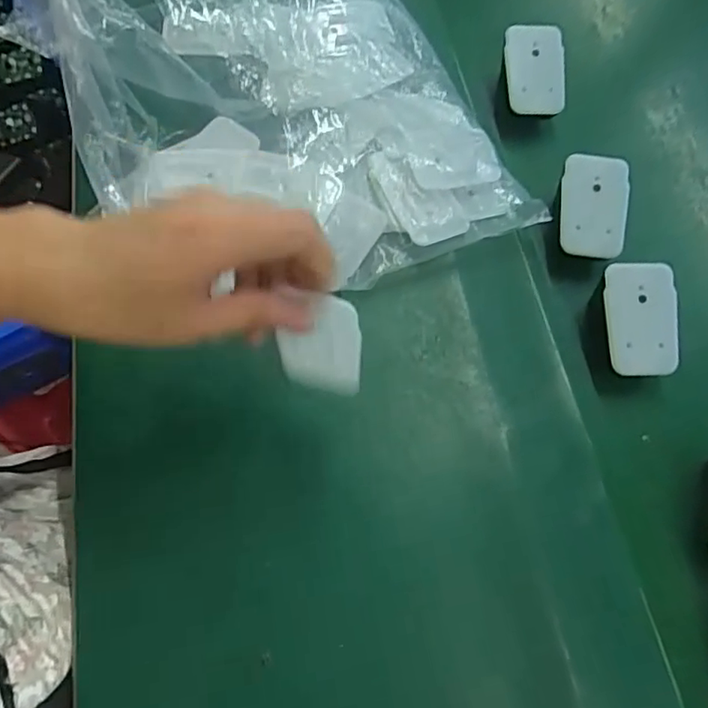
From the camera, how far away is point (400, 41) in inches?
17.05

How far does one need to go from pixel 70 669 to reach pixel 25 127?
1.640 ft

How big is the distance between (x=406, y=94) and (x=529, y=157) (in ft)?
0.345

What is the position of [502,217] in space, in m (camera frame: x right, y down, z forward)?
(0.102, -0.094, 0.411)

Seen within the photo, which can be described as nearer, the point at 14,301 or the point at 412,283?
the point at 14,301

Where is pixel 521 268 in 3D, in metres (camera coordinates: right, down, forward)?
(0.111, -0.056, 0.395)

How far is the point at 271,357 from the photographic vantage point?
35.2 cm

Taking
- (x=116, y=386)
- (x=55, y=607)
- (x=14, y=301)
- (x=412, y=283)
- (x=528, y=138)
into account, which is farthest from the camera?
(x=528, y=138)

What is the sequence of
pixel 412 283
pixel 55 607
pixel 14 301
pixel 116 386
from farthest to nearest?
1. pixel 412 283
2. pixel 116 386
3. pixel 55 607
4. pixel 14 301

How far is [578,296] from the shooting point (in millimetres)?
397

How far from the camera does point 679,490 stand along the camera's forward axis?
35.6 centimetres

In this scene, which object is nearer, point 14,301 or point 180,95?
point 14,301

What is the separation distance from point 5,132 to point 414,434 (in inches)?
20.17

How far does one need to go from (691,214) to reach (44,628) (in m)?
0.484

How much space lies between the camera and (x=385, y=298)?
1.267 feet

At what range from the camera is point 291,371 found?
0.308m

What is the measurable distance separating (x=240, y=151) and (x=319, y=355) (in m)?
0.186

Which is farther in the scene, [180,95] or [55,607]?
[180,95]

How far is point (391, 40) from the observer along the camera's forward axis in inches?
17.09

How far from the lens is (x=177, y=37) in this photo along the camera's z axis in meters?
0.429

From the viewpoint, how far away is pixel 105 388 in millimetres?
356

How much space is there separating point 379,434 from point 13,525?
0.225m

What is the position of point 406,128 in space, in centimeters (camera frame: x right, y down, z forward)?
(3.7, -15.6, 41.3)
